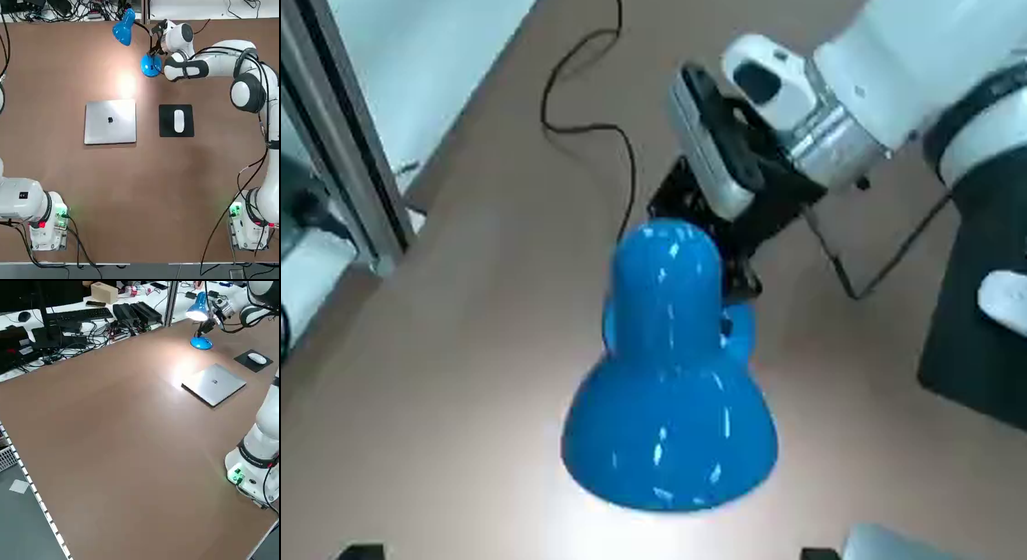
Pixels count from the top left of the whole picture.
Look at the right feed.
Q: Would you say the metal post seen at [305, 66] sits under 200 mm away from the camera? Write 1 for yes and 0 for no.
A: 0
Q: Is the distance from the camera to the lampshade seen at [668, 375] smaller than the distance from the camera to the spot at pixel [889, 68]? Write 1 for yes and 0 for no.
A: 1
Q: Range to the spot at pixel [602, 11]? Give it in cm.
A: Looks like 84.5 cm.
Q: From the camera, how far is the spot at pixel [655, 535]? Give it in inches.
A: Roughly 22.5 in from the viewpoint.
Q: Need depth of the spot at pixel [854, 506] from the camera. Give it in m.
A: About 0.599 m from the camera.
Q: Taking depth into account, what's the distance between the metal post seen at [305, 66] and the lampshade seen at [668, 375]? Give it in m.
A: Somewhere around 0.302 m.
